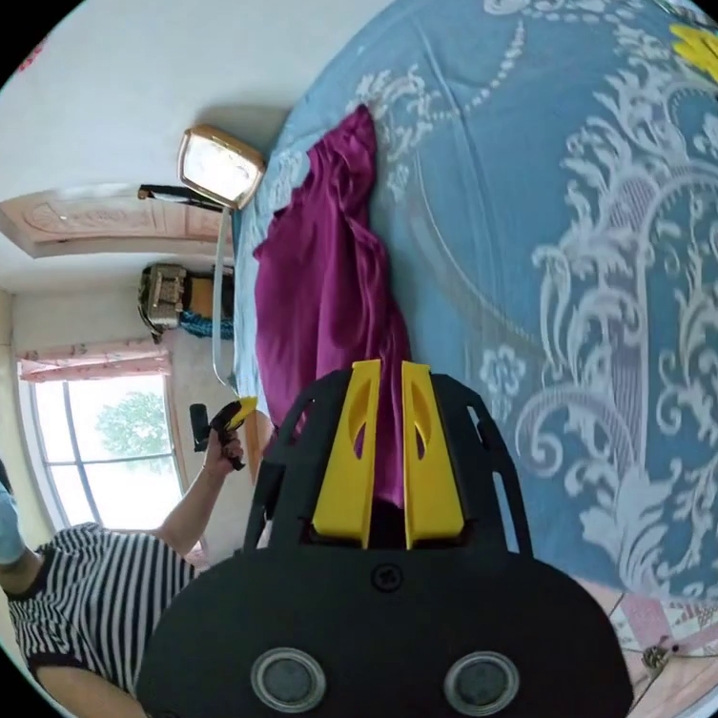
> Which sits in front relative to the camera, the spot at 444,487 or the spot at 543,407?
The spot at 444,487
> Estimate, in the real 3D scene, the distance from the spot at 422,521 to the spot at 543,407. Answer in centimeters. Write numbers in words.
Seventeen centimetres
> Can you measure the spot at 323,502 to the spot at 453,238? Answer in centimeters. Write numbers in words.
Twenty-six centimetres
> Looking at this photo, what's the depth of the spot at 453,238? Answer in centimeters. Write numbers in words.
Twenty-four centimetres
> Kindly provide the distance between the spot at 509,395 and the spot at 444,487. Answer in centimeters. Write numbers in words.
Seventeen centimetres
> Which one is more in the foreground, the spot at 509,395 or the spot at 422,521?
The spot at 422,521
